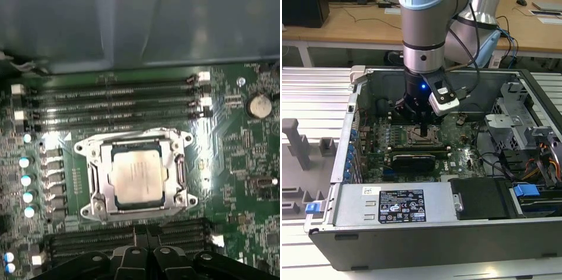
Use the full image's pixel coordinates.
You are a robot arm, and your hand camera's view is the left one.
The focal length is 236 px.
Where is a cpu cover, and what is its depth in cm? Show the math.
Pixel: (98, 178)
Edge pixels: (87, 178), (184, 170)
Apparent size = sqrt((184 - 87)^2 + (178 - 170)^2) = 97 px
True size ≈ 8.3 cm
Depth = focal length * true size / apparent size = 236 * 8.3 / 97 = 20.2 cm
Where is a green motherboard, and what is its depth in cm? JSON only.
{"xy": [239, 196], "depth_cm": 21.3}
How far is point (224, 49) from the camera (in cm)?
17.6
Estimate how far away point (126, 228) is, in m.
0.20
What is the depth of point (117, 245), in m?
0.20
